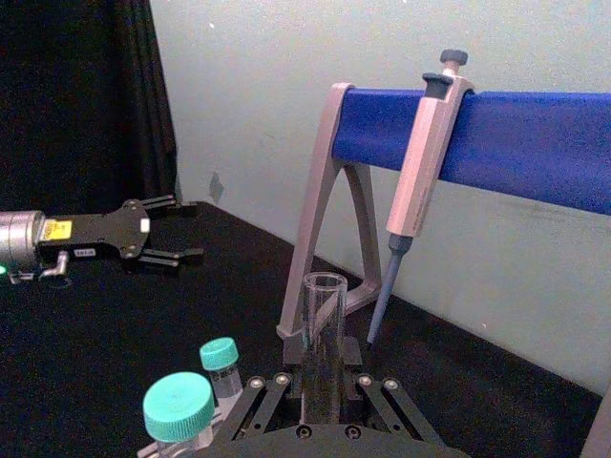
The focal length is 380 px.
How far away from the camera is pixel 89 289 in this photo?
21.37 inches

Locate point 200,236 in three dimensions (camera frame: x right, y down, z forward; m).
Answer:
(-0.194, 0.013, 0.714)

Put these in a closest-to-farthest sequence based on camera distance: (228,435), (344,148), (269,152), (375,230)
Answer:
(228,435) < (344,148) < (375,230) < (269,152)

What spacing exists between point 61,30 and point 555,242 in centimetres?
97.5

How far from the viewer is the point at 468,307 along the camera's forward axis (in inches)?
17.32

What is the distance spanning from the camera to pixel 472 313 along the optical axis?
0.437 m

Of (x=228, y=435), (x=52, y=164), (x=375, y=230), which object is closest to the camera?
(x=228, y=435)

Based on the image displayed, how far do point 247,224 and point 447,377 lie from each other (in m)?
0.495

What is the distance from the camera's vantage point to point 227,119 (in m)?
0.744

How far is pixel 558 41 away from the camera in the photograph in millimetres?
311

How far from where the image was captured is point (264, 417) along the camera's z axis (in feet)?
0.385

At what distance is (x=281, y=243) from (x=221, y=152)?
26.0 centimetres

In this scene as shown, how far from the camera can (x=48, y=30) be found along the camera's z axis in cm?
77.8

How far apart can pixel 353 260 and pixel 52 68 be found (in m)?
0.763

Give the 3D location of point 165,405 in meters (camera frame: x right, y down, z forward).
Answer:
(-0.068, 0.088, 0.185)

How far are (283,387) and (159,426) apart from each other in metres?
0.085

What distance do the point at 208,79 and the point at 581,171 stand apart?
0.699 m

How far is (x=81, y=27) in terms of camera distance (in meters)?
0.816

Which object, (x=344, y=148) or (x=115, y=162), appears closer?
(x=344, y=148)

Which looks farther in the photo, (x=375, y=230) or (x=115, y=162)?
(x=115, y=162)

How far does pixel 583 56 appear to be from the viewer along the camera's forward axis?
0.989 ft

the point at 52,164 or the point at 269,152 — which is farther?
the point at 52,164

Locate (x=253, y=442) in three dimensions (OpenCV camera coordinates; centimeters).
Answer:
(-1.3, 5.6, 9.8)
